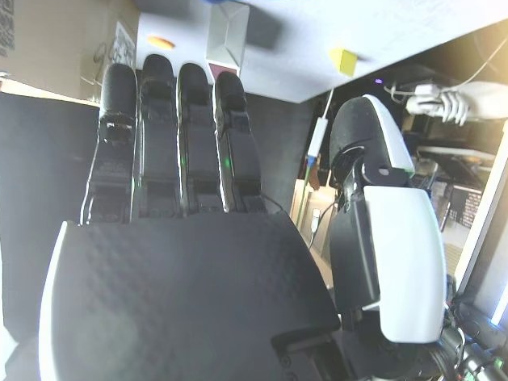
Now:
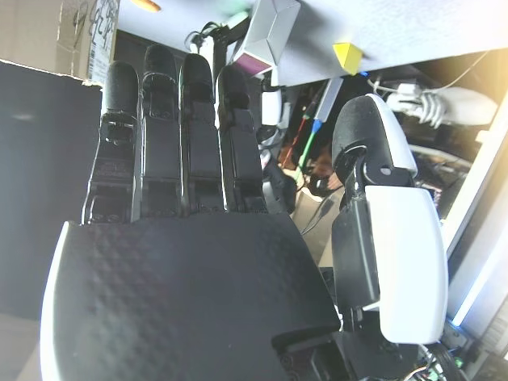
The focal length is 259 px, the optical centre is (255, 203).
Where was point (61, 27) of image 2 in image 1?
[83, 64]
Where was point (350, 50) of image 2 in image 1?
[344, 55]
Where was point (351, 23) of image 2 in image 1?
[337, 29]
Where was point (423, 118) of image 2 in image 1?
[446, 116]
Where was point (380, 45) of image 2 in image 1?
[371, 45]
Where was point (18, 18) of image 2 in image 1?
[48, 58]
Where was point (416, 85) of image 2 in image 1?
[433, 85]
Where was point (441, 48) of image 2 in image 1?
[428, 38]
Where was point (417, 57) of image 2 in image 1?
[411, 51]
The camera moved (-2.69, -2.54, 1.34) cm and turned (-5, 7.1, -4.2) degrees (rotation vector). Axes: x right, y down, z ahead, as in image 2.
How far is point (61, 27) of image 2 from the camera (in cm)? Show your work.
Match in image 1: (83, 64)
Lens distortion: too large to triangulate
Depth by eye ≈ 16.0 cm
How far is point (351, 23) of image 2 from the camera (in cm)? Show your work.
Match in image 1: (337, 29)
Lens distortion: too large to triangulate
Depth by eye ≈ 25.5 cm
